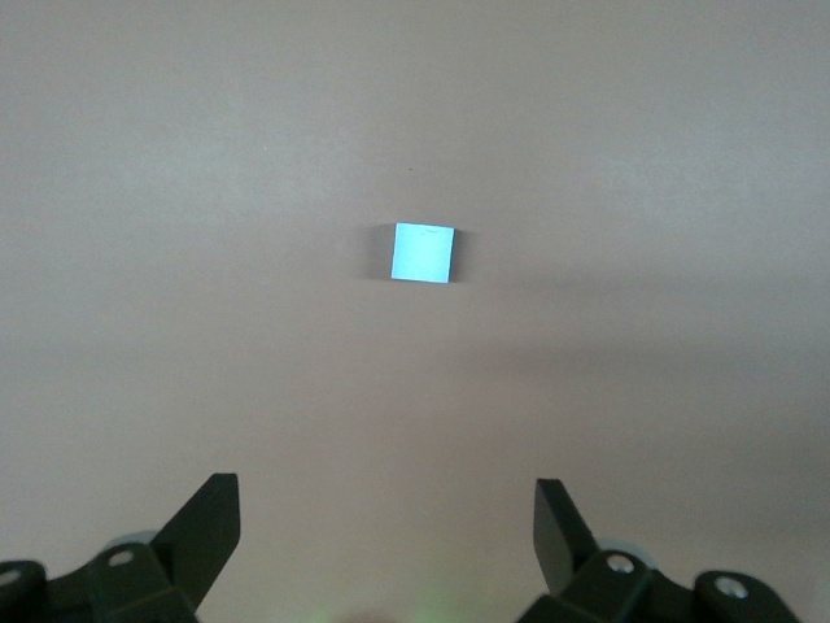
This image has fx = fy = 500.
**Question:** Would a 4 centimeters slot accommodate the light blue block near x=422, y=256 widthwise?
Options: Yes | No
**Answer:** No

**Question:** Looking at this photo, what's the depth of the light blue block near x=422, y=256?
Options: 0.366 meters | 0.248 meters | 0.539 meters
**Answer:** 0.539 meters

